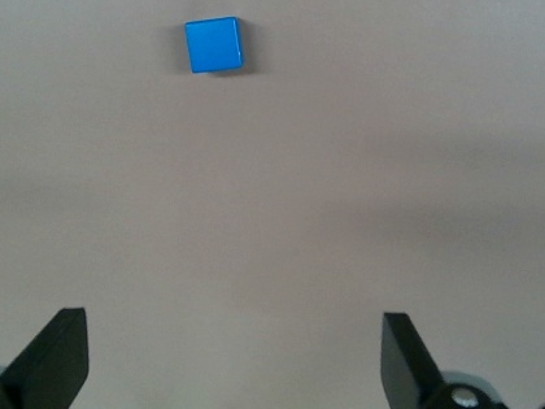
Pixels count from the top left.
### will need to grip the blue block at <213, 40>, how wide is it
Looks like 5.1 centimeters.

